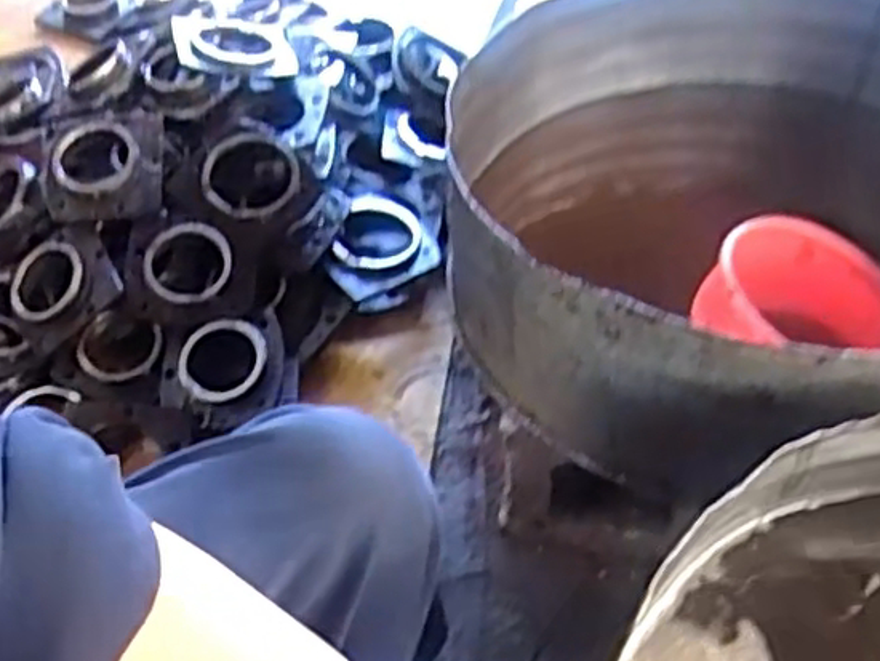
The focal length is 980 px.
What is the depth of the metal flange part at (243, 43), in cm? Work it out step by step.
Edges: (173, 43), (297, 56)
Real span ~ 17.4 cm
Span in the image = sqrt((297 - 173)**2 + (56 - 43)**2) = 125 px
Depth = focal length * real span / span in the image = 980 * 17.4 / 125 = 136.4 cm
